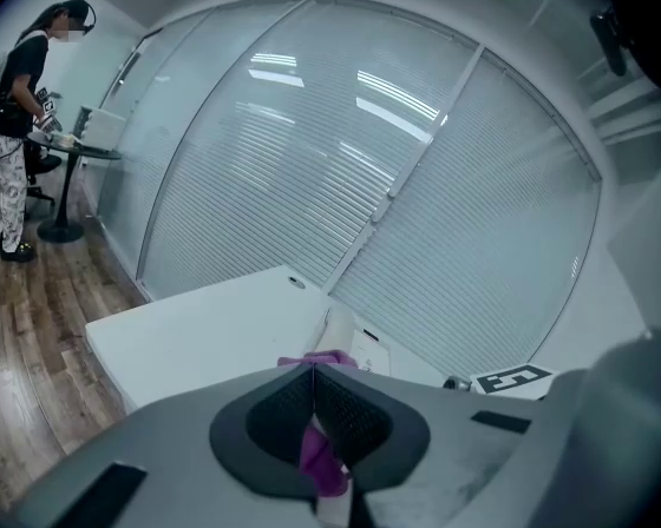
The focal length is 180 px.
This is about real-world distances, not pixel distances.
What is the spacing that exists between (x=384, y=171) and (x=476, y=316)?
27.17 inches

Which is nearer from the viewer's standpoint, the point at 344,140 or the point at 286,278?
the point at 286,278

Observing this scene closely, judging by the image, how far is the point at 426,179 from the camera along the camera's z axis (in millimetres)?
612

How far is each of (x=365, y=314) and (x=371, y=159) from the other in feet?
1.934

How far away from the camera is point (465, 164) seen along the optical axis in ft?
1.917

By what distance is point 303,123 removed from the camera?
631 mm

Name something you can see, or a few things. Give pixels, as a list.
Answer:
- person (20,130)

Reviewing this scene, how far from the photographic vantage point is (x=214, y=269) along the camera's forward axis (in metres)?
0.738

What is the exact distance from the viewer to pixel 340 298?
0.689m

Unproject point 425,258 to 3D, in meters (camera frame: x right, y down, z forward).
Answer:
(0.357, -0.023, 0.640)

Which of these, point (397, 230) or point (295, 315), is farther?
point (397, 230)

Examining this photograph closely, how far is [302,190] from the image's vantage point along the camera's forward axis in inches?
25.96

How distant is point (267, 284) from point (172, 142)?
43.10 inches

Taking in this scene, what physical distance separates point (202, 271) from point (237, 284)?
22.93 inches

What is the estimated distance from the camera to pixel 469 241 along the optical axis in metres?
0.613

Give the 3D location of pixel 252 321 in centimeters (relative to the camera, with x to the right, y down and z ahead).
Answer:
(-13.4, 9.8, 28.0)

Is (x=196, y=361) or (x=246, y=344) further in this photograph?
(x=246, y=344)

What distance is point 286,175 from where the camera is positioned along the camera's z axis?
66.0 centimetres
